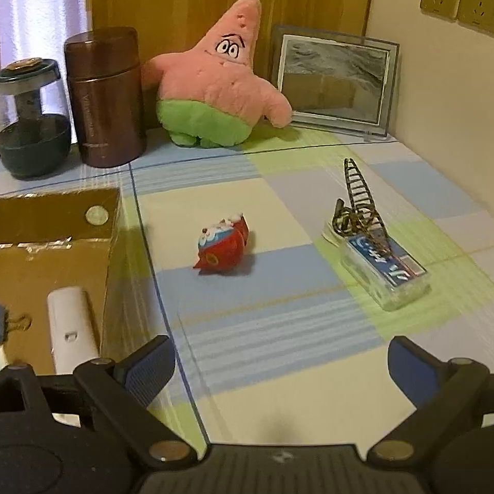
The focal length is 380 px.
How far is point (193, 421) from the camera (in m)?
0.26
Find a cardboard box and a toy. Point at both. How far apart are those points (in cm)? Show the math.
Cardboard box: at (35, 229), depth: about 36.2 cm
Toy: at (223, 244), depth: about 35.2 cm
Offset across the image: about 21.9 cm
Depth offset = 36.2 - 35.2 = 1.0 cm
Distance = sqrt(offset across the image^2 + depth offset^2) = sqrt(21.9^2 + 1.0^2) = 21.9 cm
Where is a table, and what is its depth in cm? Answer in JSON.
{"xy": [292, 404], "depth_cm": 27.6}
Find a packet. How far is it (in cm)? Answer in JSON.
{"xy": [382, 271], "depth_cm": 35.3}
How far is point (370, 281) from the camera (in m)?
0.36
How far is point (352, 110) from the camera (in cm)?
63.1
